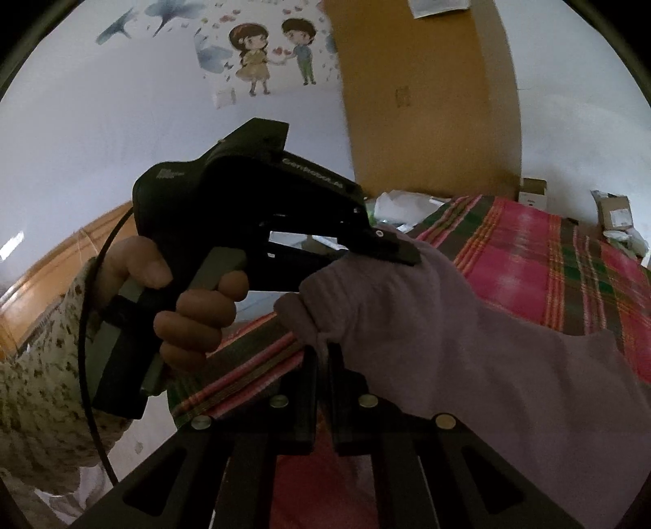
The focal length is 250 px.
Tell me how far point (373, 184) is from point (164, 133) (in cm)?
107.6

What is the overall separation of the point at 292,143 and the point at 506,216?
40.77 inches

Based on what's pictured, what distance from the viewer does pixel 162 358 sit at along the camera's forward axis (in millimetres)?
89

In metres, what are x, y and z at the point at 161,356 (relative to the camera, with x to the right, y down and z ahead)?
(-0.070, 0.031, 0.089)

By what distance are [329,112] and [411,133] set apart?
48.6cm

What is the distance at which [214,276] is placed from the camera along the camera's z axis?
0.350ft

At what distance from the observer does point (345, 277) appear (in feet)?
0.47

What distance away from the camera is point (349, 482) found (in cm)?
12.1

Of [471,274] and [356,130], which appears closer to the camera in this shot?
[471,274]

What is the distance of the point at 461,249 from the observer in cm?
32.9

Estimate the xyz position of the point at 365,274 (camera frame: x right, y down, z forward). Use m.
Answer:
(0.026, -0.006, 0.150)

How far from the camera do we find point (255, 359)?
0.734 feet

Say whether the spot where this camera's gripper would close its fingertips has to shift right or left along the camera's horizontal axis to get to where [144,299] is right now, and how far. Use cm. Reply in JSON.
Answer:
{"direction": "left", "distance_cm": 7.9}

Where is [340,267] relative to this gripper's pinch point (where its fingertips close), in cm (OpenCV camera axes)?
(0.9, -4.7, 1.8)

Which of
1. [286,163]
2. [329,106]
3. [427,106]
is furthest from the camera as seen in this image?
[329,106]

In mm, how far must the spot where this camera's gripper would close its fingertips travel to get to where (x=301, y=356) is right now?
99

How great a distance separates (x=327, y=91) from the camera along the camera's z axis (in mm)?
1039

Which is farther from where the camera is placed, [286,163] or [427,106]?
[427,106]

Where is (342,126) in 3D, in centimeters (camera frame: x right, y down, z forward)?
(10.7, -87.7, 118.4)

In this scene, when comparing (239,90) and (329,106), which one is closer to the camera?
(239,90)

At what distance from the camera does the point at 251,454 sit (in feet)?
0.18

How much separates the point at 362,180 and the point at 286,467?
1409 millimetres

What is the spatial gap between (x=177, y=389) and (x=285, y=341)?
0.404 feet

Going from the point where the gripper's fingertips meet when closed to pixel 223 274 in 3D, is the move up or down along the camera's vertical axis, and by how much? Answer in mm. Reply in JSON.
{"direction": "up", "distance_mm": 41}

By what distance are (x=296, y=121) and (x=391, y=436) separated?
1.31 meters

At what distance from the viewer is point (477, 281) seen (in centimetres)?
26.4

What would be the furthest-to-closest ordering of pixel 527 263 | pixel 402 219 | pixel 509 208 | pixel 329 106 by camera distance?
1. pixel 329 106
2. pixel 402 219
3. pixel 509 208
4. pixel 527 263
